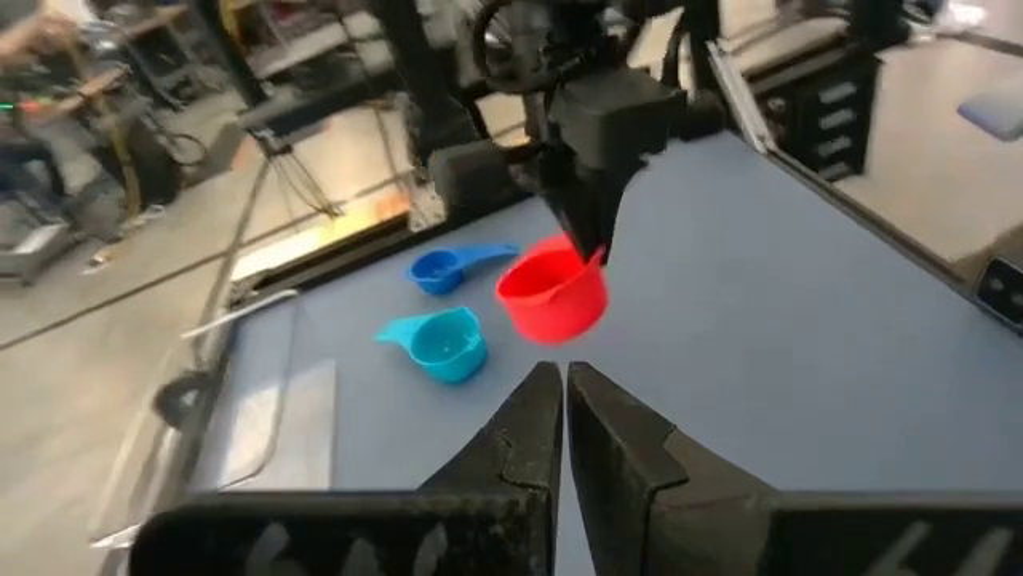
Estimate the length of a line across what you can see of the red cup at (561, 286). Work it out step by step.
True size ≈ 7.0 cm
Edge pixels: (510, 317), (601, 263)
Apparent size = √((601 - 510)² + (317 - 263)²) = 106 px
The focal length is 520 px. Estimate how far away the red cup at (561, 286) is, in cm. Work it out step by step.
Depth = focal length · true size / apparent size = 520 · 7.0 / 106 = 34.3 cm
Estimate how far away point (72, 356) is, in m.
2.699
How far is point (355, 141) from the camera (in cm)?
363.5
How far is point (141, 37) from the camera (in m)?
4.561
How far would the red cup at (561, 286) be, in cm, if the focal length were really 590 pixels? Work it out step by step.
Depth = focal length · true size / apparent size = 590 · 7.0 / 106 = 39.0 cm
